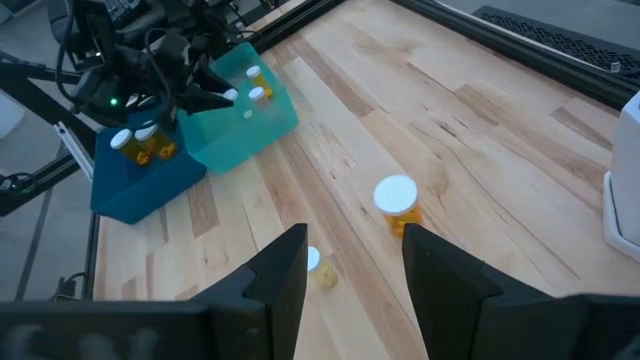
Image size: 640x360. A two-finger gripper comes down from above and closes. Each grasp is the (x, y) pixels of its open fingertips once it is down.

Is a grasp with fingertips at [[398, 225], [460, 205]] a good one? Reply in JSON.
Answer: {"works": false, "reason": "finger_hits_object"}

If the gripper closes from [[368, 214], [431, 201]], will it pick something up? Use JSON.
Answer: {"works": true}

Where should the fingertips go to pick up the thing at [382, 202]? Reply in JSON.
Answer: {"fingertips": [[370, 216], [428, 198]]}

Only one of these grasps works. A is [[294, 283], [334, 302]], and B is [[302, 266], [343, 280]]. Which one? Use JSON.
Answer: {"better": "B", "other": "misses"}

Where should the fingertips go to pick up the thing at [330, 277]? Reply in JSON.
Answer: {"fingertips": [[320, 291], [326, 249]]}

